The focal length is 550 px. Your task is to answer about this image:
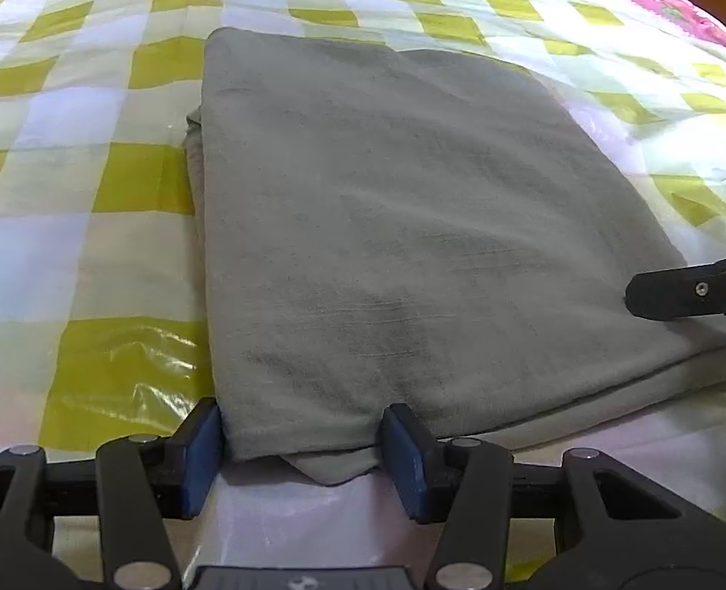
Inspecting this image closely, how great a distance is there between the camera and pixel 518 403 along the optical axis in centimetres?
15.5

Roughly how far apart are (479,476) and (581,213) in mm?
161

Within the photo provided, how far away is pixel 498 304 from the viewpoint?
17.5cm

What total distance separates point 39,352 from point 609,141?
13.68 inches

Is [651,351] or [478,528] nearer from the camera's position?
[478,528]

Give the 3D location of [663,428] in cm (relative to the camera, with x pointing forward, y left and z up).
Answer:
(16.0, -10.2, -4.4)

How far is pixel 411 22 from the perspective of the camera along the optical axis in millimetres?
427

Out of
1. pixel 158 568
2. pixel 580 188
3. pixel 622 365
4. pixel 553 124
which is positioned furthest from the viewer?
pixel 553 124

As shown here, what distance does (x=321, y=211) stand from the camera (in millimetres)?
179

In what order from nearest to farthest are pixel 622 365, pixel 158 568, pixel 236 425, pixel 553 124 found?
pixel 158 568 → pixel 236 425 → pixel 622 365 → pixel 553 124

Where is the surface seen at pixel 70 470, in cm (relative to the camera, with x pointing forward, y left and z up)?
(8.6, 5.3, -3.3)

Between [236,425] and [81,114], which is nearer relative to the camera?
[236,425]

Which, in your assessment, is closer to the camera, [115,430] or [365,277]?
[115,430]

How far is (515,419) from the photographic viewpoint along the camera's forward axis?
155 mm

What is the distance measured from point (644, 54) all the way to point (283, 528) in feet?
1.915

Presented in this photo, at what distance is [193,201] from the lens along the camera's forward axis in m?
0.220

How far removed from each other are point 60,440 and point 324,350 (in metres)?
0.082

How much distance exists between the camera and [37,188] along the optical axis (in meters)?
0.216

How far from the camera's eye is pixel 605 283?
0.194 m

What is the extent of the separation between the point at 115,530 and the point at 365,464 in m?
0.082

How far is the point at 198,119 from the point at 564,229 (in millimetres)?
173

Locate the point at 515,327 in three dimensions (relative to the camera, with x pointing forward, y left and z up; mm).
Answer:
(171, -49, -11)

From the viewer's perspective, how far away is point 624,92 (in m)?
0.404
